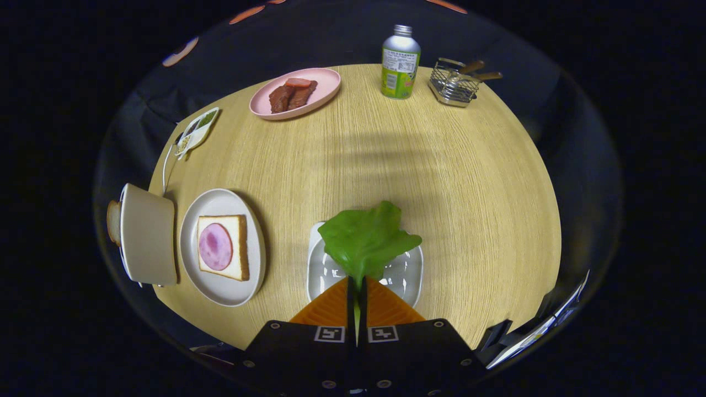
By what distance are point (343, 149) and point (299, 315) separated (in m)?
0.247

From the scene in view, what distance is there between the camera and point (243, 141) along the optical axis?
11.34 inches

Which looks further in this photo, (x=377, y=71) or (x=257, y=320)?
(x=377, y=71)

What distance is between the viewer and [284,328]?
0.061m

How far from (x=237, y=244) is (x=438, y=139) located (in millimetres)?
352

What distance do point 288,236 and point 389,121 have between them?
263 mm

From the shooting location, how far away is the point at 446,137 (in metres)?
0.256

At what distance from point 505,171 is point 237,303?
0.485m

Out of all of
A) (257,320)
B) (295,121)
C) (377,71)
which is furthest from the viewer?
(377,71)

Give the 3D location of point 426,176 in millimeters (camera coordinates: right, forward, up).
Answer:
(95, 237, 47)

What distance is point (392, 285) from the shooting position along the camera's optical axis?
0.194 m

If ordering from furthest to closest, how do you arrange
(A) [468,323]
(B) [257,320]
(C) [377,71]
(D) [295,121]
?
(C) [377,71]
(D) [295,121]
(B) [257,320]
(A) [468,323]

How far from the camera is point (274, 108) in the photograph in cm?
27.2

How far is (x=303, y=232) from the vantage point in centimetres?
22.8

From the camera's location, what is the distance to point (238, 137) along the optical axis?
0.968ft

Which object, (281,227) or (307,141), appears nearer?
(281,227)

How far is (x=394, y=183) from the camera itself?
237 mm

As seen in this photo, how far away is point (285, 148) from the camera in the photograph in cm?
27.1

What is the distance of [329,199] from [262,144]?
187mm

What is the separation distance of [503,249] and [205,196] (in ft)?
1.572

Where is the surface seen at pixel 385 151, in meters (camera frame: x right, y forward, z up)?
(0.040, 0.254, 0.092)

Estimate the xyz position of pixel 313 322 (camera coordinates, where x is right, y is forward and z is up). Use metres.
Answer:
(-0.024, 0.075, -0.071)
